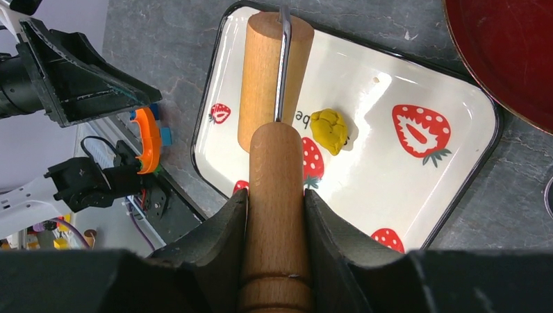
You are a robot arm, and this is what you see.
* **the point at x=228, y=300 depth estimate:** 7.9 cm
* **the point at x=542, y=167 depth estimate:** 23.9 cm
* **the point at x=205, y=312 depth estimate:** 6.1 cm
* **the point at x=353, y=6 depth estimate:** 31.6 cm
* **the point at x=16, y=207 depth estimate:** 45.3 cm
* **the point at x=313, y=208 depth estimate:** 11.3 cm
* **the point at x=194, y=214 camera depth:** 52.8 cm
